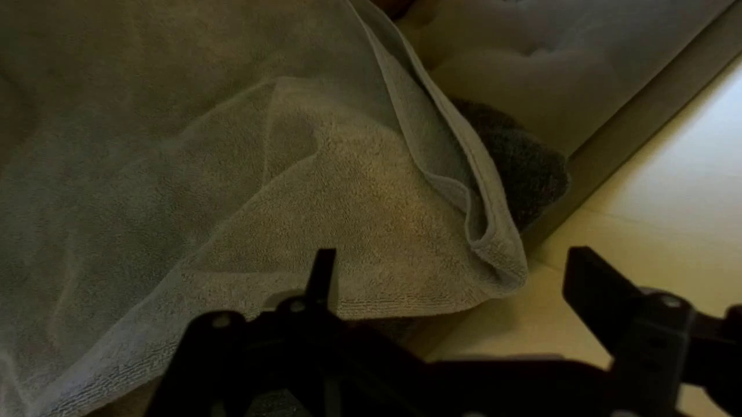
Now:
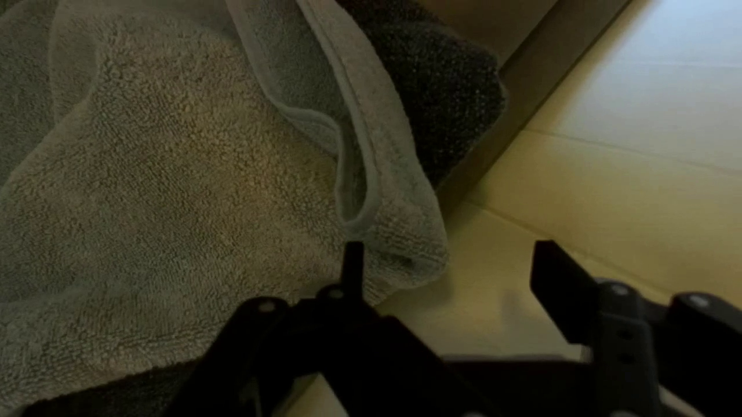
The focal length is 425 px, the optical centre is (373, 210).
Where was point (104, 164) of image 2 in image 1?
[312, 197]
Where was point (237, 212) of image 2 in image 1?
[390, 235]
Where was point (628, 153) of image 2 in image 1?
[662, 234]
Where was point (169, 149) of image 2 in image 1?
[355, 192]
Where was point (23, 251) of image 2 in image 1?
[252, 245]
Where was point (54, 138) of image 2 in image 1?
[284, 179]
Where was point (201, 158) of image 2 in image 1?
[373, 199]
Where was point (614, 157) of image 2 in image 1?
[651, 236]
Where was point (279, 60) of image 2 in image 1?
[426, 145]
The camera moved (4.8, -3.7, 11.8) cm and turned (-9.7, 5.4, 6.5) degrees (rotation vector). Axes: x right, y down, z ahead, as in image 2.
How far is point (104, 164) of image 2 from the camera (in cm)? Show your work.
Same point in image 1: (312, 197)
Lens distortion: small
With the camera's turn undone = (312, 197) rotated by (9.7, -5.4, -6.5) degrees = (264, 133)
Disparity in x = 264 - 104 = 160 px
Pixels from centre = 264 - 373 = -109 px
Depth = (focal length * move right - pixels from centre * move ahead) / disparity = (425 * 4.8 - (-109) * 11.8) / 160 = (2040 - (-1286.2)) / 160 = 3326.2 / 160 = 20.8 cm
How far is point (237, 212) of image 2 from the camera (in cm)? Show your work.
Same point in image 1: (390, 235)
Lens distortion: small
With the camera's turn undone = (390, 235) rotated by (9.7, -5.4, -6.5) degrees = (349, 163)
Disparity in x = 349 - 237 = 112 px
Pixels from centre = 349 - 373 = -24 px
Depth = (focal length * move right - pixels from centre * move ahead) / disparity = (425 * 4.8 - (-24) * 11.8) / 112 = (2040 - (-283.2)) / 112 = 2323.2 / 112 = 20.7 cm
